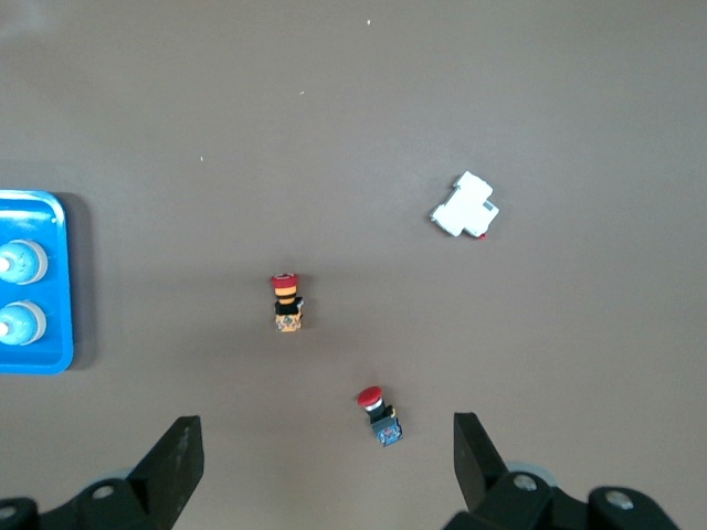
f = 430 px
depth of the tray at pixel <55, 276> about 0.625 m
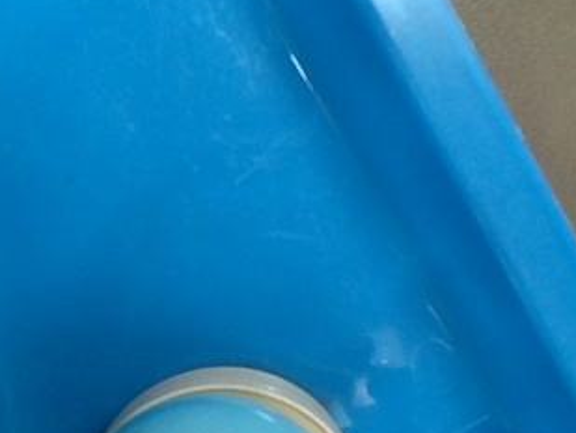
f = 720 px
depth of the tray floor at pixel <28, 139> about 0.155 m
